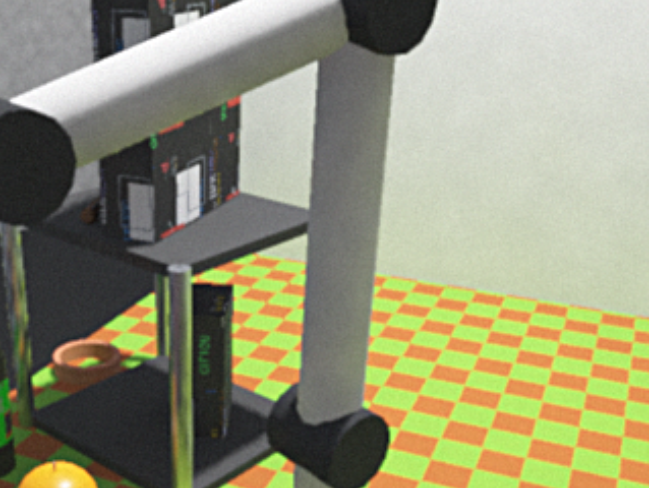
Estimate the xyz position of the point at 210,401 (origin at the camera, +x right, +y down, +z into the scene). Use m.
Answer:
(-0.130, 0.181, 1.013)

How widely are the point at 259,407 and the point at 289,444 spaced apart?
30.3cm

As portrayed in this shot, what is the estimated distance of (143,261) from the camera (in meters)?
0.852

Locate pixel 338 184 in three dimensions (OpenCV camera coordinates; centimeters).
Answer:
(1.1, -4.7, 72.3)

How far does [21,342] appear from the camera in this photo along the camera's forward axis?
1.012 meters

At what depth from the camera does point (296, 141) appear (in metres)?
1.595

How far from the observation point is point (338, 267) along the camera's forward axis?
29.30 inches

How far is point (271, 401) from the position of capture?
1.122 meters

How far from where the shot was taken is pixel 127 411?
1.074 m

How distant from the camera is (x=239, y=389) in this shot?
1.147m

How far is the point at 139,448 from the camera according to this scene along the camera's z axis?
99.7cm

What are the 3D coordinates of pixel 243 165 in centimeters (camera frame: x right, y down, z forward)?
(-14.9, -14.2, 164.2)

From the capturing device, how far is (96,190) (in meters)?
1.058
